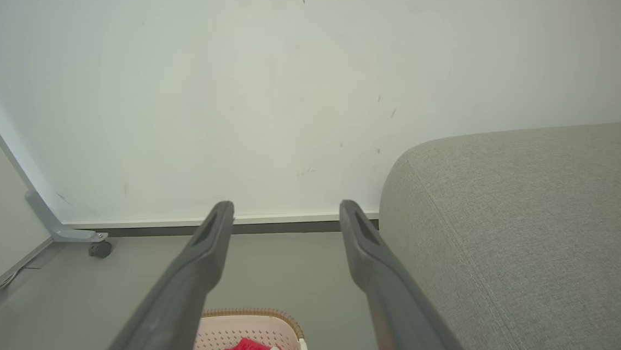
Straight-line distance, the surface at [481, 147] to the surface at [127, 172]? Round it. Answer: 0.89 meters
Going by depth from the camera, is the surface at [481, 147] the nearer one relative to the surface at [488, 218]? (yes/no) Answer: no
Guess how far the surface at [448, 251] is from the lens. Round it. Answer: 0.31 meters
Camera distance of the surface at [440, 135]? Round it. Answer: 0.66 meters
